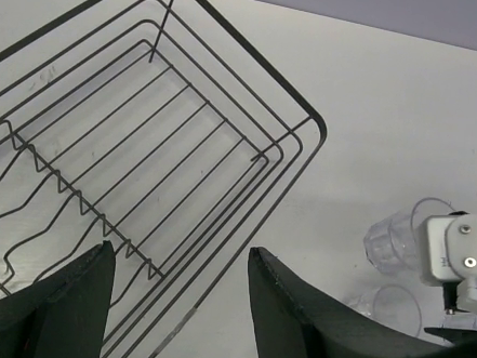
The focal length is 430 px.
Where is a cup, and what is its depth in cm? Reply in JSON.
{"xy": [388, 239], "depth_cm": 51.2}
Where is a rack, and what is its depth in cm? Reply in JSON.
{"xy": [134, 126], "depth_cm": 48.4}
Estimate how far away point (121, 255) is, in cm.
43.5
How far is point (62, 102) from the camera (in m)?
0.464
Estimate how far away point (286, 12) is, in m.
0.624
